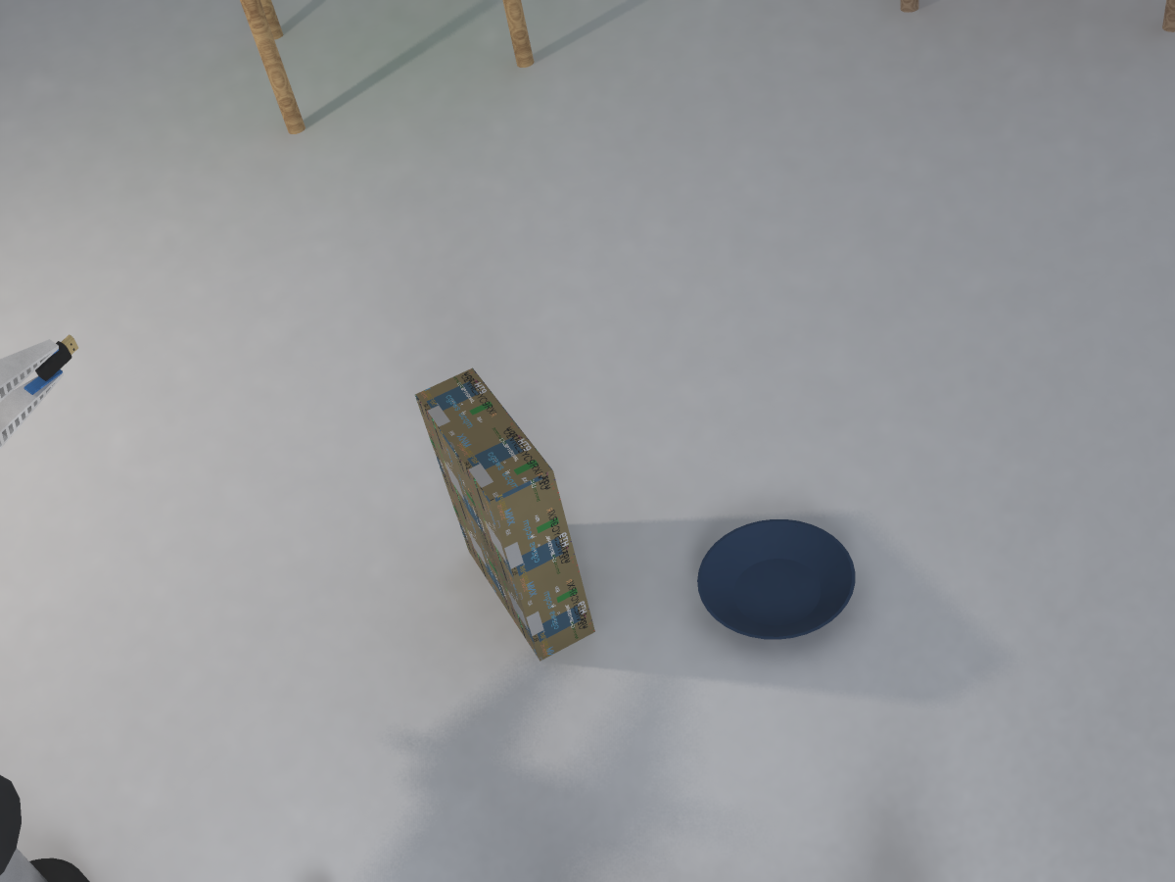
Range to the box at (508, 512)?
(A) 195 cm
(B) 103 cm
B
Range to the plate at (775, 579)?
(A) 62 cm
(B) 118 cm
B
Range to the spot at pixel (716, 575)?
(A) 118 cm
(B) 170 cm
A
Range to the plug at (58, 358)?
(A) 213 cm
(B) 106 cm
B
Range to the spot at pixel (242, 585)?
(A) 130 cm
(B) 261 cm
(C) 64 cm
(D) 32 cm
A
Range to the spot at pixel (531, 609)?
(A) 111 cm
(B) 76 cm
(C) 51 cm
A
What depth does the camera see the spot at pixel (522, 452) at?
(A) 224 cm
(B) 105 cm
B
